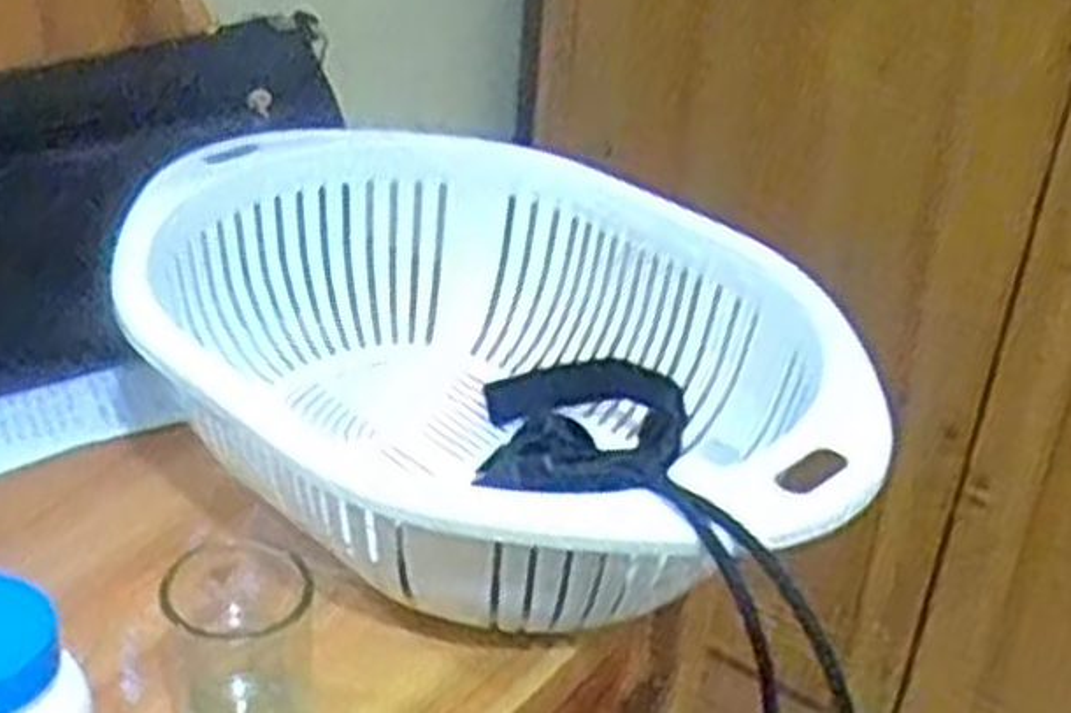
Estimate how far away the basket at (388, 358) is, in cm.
59.6
